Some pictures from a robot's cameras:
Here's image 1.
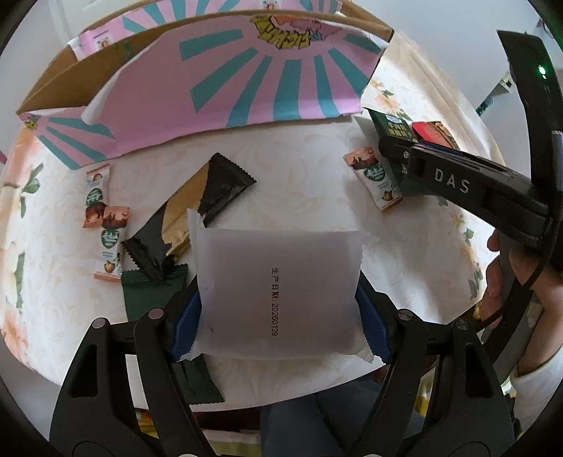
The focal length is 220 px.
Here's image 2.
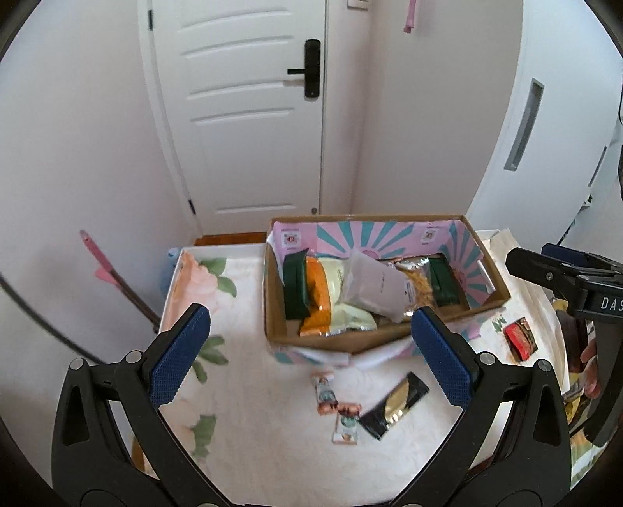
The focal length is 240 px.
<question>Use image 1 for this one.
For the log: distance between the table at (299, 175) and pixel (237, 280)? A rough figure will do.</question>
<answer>About 10 centimeters.</answer>
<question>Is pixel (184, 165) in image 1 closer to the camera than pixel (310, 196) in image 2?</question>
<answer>Yes.</answer>
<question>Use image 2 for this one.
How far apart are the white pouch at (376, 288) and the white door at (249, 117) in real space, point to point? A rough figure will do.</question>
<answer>About 98 centimeters.</answer>
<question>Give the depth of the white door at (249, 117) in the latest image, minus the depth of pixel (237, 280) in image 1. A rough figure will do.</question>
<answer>88 centimeters.</answer>
